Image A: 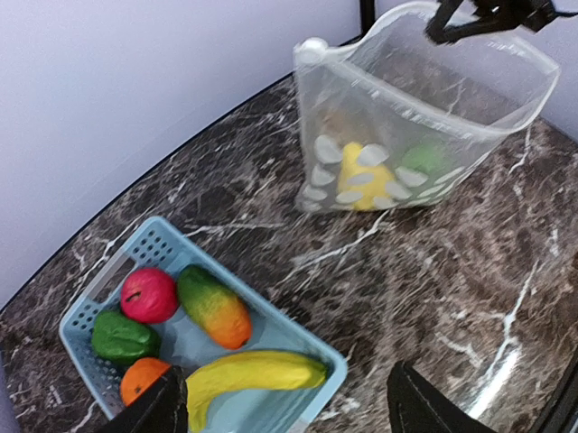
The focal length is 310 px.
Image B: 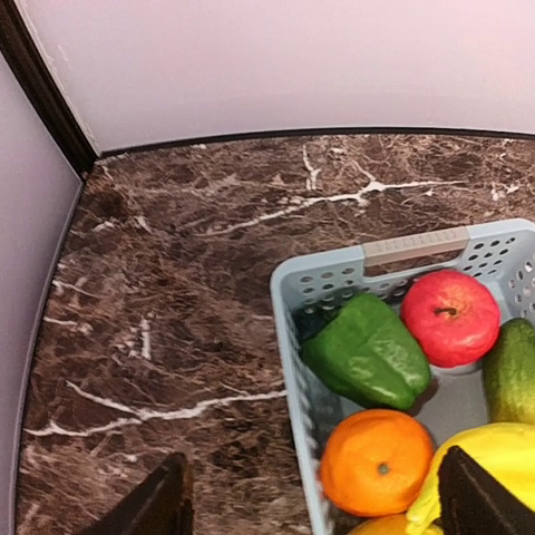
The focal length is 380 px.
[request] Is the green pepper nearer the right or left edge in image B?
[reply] right
